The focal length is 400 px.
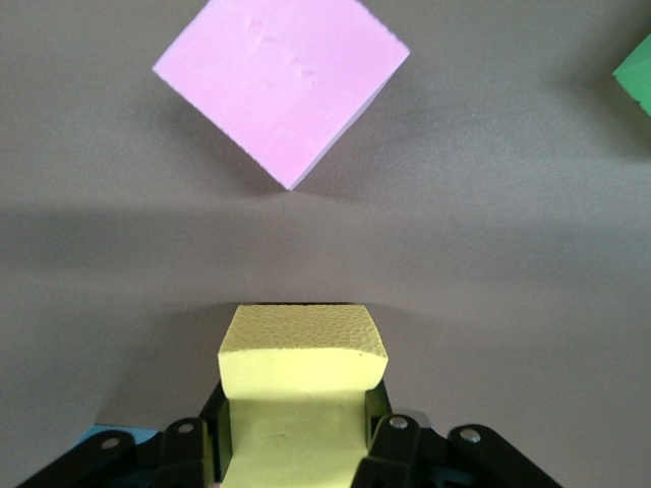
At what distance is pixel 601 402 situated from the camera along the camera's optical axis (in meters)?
0.218

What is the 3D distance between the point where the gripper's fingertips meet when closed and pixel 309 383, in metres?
0.035

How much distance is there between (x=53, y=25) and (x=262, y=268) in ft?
0.482

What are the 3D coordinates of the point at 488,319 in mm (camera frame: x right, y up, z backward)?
(85, -39, -208)

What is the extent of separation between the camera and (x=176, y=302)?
0.199 m

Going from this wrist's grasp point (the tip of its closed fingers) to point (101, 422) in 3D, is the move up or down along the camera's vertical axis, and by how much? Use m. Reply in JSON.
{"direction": "down", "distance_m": 0.033}

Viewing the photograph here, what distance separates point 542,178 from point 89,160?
0.225 m

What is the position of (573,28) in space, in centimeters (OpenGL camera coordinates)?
(12.0, 10.6, -19.0)

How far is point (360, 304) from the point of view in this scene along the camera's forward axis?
20.3cm

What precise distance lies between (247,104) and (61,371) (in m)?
0.172

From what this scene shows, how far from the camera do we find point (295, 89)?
13.1 centimetres

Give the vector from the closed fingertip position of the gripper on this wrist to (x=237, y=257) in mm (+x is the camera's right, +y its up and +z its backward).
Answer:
(-34, 54, -33)

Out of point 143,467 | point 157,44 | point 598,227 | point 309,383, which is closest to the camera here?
point 143,467

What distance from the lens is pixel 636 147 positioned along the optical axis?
200 millimetres

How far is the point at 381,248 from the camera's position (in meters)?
0.200

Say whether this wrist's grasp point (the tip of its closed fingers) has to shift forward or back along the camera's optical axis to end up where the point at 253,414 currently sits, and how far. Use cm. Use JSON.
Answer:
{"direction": "back", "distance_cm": 3.3}

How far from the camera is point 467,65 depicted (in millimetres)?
191

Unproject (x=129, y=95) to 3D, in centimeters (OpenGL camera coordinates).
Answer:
(-9.3, 7.1, -18.4)

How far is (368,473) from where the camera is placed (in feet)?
0.284

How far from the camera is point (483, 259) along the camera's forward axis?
204mm

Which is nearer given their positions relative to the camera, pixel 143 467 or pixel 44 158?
pixel 143 467

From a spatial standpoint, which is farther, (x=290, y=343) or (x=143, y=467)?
(x=290, y=343)

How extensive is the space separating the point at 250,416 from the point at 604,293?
0.194m

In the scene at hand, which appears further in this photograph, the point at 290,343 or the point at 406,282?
the point at 406,282

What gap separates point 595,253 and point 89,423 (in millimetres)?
282

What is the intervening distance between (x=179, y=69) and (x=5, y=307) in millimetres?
158

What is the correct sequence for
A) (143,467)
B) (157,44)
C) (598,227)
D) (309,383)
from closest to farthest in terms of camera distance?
1. (143,467)
2. (309,383)
3. (157,44)
4. (598,227)
